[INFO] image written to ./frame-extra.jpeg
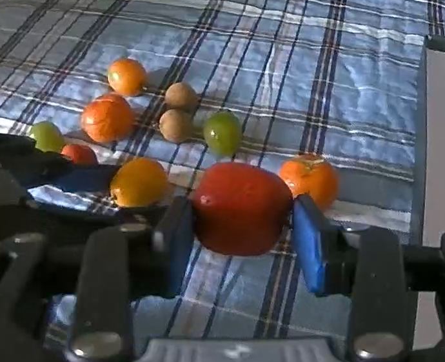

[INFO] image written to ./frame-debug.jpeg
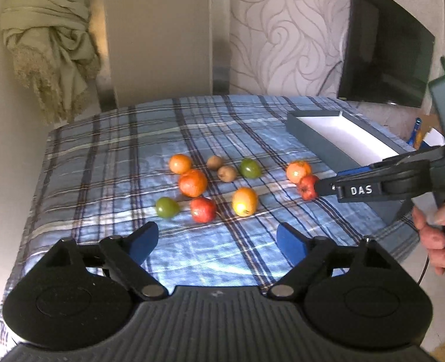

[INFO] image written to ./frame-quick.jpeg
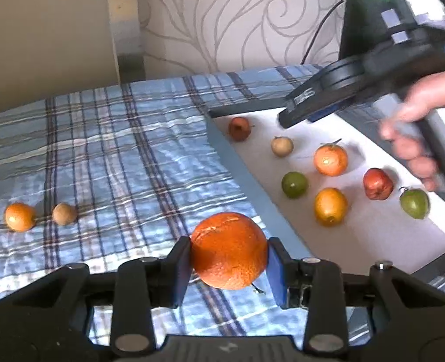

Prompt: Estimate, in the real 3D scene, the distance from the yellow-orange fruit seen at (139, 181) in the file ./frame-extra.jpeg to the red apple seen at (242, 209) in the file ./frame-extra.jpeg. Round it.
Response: 7 inches

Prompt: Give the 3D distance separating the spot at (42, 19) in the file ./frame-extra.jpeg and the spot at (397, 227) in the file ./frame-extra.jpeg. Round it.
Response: 16 inches

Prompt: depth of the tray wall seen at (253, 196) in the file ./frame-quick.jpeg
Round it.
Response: 12 inches

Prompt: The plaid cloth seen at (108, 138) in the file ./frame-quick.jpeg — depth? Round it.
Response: 17 inches

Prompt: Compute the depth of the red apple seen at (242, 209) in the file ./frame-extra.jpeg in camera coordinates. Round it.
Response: 5 inches

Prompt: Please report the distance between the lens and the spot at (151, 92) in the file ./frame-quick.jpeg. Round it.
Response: 20 inches

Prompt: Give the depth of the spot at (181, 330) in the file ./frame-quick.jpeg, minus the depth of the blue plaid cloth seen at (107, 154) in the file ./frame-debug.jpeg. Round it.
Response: -6 inches

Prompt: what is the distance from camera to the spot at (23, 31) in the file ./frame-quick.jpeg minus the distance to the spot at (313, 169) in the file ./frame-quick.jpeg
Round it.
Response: 4 inches

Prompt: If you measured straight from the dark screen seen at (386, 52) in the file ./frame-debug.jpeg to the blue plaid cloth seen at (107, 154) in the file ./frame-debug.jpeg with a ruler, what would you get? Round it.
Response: 44 inches

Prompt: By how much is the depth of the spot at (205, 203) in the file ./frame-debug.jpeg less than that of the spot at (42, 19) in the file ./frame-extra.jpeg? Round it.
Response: 9 inches

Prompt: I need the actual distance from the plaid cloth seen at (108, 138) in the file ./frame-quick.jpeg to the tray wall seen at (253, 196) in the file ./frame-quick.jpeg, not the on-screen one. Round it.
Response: 9 inches

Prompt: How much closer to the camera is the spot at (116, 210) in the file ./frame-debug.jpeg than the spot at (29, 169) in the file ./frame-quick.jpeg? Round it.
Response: 5 inches

